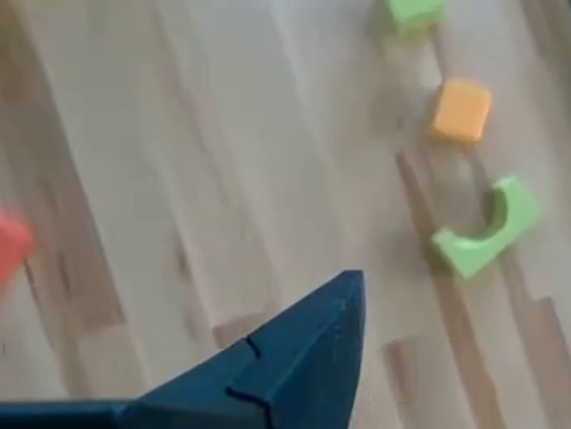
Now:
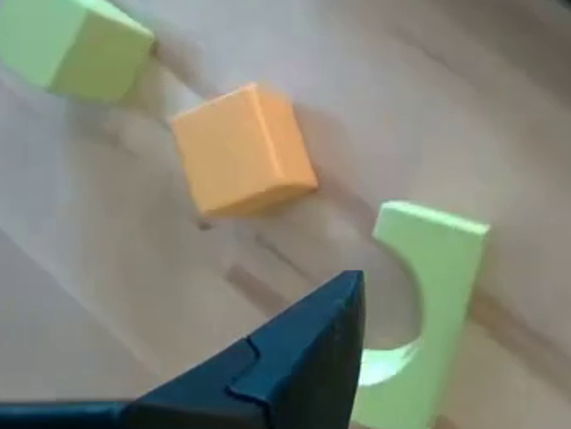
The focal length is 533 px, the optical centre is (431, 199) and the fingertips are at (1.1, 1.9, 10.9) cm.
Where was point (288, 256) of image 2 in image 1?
[432, 167]
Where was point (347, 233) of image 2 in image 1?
[466, 174]
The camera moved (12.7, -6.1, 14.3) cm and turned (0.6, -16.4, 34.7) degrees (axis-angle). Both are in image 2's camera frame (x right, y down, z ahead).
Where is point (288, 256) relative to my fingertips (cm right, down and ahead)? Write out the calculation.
In image 1: (432, 167)
Lens distortion: small
With the camera's turn undone = (432, 167) rotated by (-0.6, 16.4, -34.7) degrees = (561, 130)
Disparity in x = 561 − 288 = 273 px
Pixels from centre = 561 − 431 = 130 px
Depth = (focal length × move right − pixels from centre × move ahead) ÷ disparity = (533 × 12.7 − 130 × 14.3) ÷ 273 = (6769.1 − 1859) ÷ 273 = 4910.1 ÷ 273 = 18.0 cm
Right of the camera = (x − centre x) × depth ÷ focal length = (288 − 431) × 18.0 ÷ 533 = -4.8 cm
Down from the camera = (y − centre y) × depth ÷ focal length = (256 − 199) × 18.0 ÷ 533 = 1.9 cm
From the fingertips = (right, down, depth) − fingertips = (-4.8, 1.9, 18.0) − (1.1, 1.9, 10.9) = (-5.9, 0.0, 7.1) cm
Between the fingers? no
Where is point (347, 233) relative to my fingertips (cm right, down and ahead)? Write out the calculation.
In image 1: (466, 174)
Lens distortion: small
With the camera's turn undone = (466, 174) rotated by (-0.6, 16.4, -34.7) degrees = (596, 115)
Disparity in x = 596 − 347 = 249 px
Pixels from centre = 596 − 431 = 165 px
Depth = (focal length × move right − pixels from centre × move ahead) ÷ disparity = (533 × 12.7 − 165 × 14.3) ÷ 249 = (6769.1 − 2359.5) ÷ 249 = 4409.6 ÷ 249 = 17.7 cm
Right of the camera = (x − centre x) × depth ÷ focal length = (347 − 431) × 17.7 ÷ 533 = -2.8 cm
Down from the camera = (y − centre y) × depth ÷ focal length = (233 − 199) × 17.7 ÷ 533 = 1.1 cm
From the fingertips = (right, down, depth) − fingertips = (-2.8, 1.1, 17.7) − (1.1, 1.9, 10.9) = (-3.9, -0.8, 6.8) cm
Between the fingers? no
